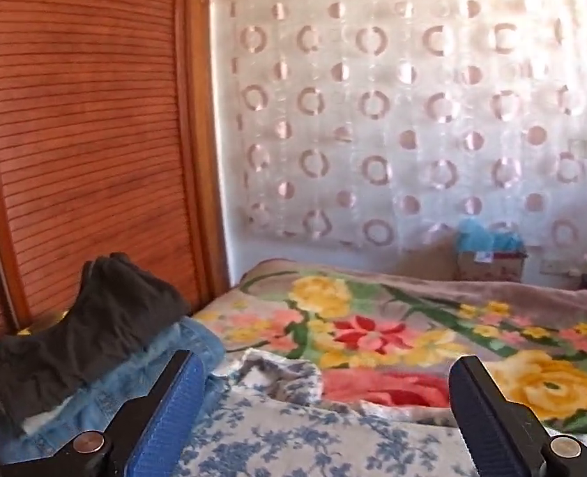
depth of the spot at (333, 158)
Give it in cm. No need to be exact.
212 cm

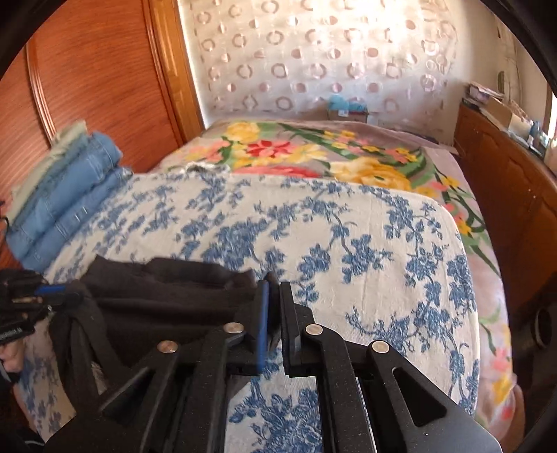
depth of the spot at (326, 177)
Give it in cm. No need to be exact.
73 cm

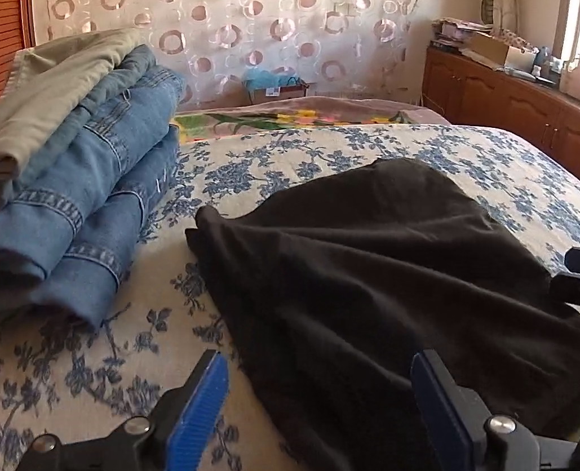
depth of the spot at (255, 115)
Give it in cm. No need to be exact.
125 cm

